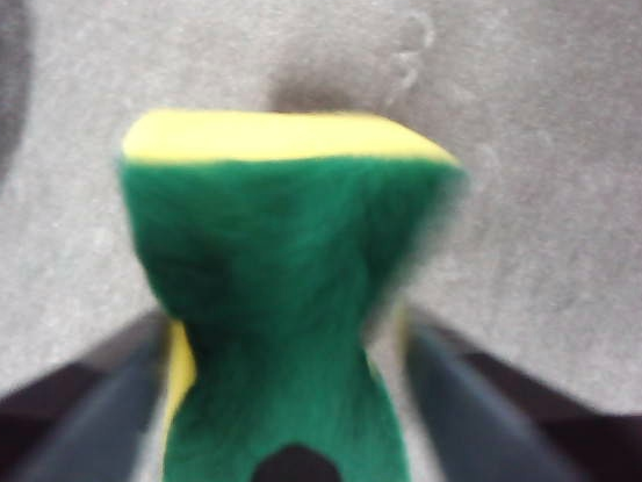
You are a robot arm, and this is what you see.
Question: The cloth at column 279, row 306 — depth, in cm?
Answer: Approx. 12.7 centimetres

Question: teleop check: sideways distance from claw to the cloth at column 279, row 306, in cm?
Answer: Left by 0.2 centimetres

